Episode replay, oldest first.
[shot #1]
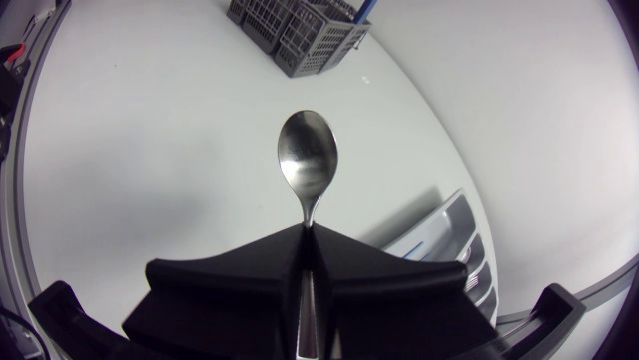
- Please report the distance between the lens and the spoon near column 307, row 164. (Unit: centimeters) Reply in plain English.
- Looking through the camera, the spoon near column 307, row 164 is about 10.6 centimetres away.
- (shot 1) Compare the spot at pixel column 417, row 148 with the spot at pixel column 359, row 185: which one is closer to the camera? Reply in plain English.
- In the depth comparison of the spot at pixel column 417, row 148 and the spot at pixel column 359, row 185, the closer one is the spot at pixel column 359, row 185.
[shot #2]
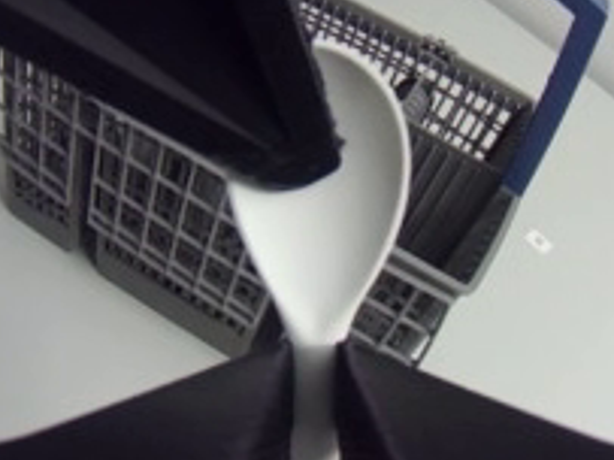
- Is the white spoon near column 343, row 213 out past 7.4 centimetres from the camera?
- Yes
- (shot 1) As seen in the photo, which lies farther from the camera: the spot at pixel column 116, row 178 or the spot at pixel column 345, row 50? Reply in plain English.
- Measured from the camera, the farther of the spot at pixel column 116, row 178 and the spot at pixel column 345, row 50 is the spot at pixel column 345, row 50.
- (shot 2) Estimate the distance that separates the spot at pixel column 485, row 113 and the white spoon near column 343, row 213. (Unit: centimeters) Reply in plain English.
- Measured in 3D, the distance from the spot at pixel column 485, row 113 to the white spoon near column 343, row 213 is 27.0 centimetres.
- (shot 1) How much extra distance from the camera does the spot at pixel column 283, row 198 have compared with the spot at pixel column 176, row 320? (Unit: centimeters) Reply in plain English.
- The additional distance from the camera to the spot at pixel column 283, row 198, beyond the spot at pixel column 176, row 320, is 21.3 centimetres.
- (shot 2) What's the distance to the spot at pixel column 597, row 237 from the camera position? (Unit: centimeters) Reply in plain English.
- The spot at pixel column 597, row 237 sits 47.2 centimetres from the camera.
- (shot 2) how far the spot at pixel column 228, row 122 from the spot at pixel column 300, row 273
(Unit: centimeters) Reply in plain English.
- The direct distance between the spot at pixel column 228, row 122 and the spot at pixel column 300, row 273 works out to 3.2 centimetres.
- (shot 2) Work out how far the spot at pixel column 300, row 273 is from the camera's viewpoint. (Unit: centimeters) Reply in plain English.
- Relative to the camera, the spot at pixel column 300, row 273 sits at a depth of 10.6 centimetres.
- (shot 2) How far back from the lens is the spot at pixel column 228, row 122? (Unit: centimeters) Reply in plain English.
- The depth of the spot at pixel column 228, row 122 is 8.2 centimetres.
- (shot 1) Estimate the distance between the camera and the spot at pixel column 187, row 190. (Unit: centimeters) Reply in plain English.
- The spot at pixel column 187, row 190 has a depth from the camera of 19.6 centimetres.
